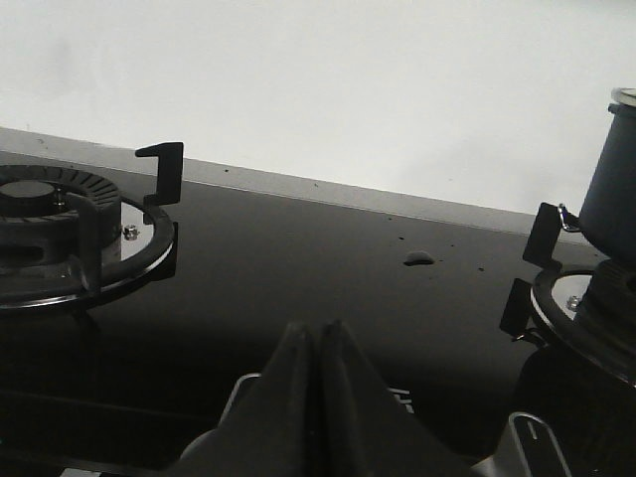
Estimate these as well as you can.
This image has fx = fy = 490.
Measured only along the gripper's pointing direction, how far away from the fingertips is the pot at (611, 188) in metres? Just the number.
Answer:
0.183
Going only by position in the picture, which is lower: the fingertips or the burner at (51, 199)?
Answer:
the fingertips
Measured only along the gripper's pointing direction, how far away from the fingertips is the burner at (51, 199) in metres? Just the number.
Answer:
0.207
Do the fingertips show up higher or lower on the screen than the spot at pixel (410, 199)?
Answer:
lower
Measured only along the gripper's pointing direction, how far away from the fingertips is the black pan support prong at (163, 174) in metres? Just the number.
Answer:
0.276
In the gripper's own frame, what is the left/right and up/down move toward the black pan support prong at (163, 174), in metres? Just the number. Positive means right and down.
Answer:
-0.117, 0.030
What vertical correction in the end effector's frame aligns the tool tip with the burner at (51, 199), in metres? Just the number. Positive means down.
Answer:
0.028
